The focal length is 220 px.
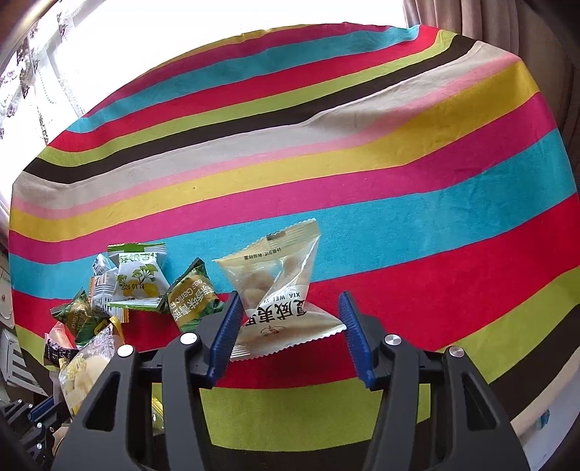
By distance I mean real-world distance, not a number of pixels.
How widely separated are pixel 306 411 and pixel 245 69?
0.501m

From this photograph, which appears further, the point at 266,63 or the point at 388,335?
the point at 266,63

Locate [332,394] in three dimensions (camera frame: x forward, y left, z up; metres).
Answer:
(0.106, -0.024, -0.090)

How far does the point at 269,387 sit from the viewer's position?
0.114 metres

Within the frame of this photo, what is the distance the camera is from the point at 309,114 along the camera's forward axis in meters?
0.287

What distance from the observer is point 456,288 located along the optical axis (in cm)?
12.7

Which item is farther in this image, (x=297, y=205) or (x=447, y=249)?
(x=297, y=205)

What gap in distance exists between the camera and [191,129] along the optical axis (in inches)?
12.38

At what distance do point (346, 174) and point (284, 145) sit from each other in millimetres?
95

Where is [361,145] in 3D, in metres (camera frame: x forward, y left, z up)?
(0.235, -0.082, 0.112)

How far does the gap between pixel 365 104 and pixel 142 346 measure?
354 millimetres

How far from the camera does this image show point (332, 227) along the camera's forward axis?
17.7 cm

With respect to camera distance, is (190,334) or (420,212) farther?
(420,212)

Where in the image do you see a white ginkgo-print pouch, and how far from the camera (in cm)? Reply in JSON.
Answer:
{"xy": [140, 279], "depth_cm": 14.1}

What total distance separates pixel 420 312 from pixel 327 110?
0.273m

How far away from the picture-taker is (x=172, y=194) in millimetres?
243

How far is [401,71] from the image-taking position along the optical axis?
229 millimetres

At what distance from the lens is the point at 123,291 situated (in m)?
0.132

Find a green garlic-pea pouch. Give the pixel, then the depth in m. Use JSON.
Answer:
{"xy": [192, 301], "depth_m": 0.131}

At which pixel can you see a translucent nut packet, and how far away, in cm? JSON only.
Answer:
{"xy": [279, 290], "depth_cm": 10.8}
